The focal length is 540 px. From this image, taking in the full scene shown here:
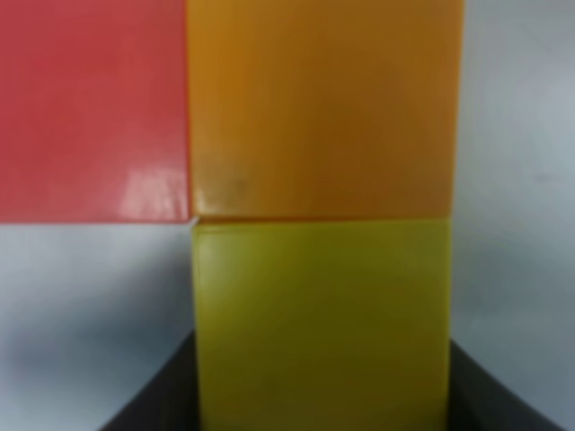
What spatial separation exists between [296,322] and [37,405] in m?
0.044

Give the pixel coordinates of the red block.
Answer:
[94,108]

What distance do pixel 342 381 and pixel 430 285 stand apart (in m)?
0.021

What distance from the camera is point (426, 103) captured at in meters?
0.085

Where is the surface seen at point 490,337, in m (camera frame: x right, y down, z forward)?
(0.046, 0.026, 0.122)

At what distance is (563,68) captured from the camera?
11.4 cm

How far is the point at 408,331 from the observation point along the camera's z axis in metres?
0.088

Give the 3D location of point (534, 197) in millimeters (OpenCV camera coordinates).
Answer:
(54, -5, 118)

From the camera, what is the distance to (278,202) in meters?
0.087

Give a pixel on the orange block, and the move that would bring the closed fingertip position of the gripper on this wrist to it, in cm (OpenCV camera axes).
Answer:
(323, 108), offset (0.1, -4.8, -3.5)

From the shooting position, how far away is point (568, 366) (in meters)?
0.098

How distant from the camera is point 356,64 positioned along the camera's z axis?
3.29 inches

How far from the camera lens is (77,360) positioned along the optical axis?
103mm

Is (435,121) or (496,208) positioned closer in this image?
(435,121)

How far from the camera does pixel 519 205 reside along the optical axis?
0.388 ft

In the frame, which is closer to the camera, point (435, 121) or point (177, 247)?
point (435, 121)

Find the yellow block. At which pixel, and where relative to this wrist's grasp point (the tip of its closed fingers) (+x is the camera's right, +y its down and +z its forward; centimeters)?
(319,324), offset (0.1, -1.4, -3.2)

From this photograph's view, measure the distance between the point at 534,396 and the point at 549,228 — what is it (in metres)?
0.036

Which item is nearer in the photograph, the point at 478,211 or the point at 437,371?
the point at 437,371

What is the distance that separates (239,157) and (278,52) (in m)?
0.017
